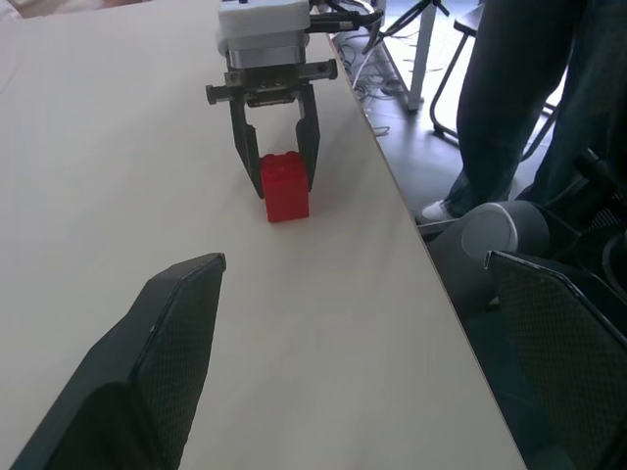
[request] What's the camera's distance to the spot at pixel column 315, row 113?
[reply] 27.4 cm
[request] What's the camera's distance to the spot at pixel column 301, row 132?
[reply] 27.7 cm
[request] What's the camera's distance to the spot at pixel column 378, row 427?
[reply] 18.8 cm
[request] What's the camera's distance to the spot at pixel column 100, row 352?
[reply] 6.2 cm
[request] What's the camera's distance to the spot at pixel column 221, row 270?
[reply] 9.9 cm
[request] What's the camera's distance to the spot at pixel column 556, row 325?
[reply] 7.4 cm
